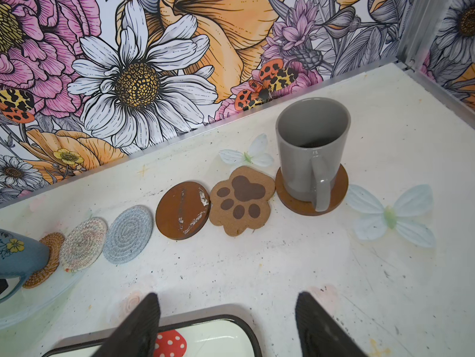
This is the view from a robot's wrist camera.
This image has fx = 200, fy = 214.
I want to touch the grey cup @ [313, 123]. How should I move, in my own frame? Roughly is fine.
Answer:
Right 12 centimetres, then up 4 centimetres, then forward 22 centimetres.
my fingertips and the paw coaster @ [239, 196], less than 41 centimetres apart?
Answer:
Yes.
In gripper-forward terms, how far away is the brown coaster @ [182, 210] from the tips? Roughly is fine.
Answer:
Roughly 25 centimetres.
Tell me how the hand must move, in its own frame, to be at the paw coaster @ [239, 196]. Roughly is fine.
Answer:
Right 3 centimetres, then down 8 centimetres, then forward 25 centimetres.
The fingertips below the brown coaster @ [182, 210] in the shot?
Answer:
Yes.
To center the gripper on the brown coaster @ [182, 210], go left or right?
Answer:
Left.
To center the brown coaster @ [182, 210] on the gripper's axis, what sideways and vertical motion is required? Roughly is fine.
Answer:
Left 8 centimetres, then down 11 centimetres.
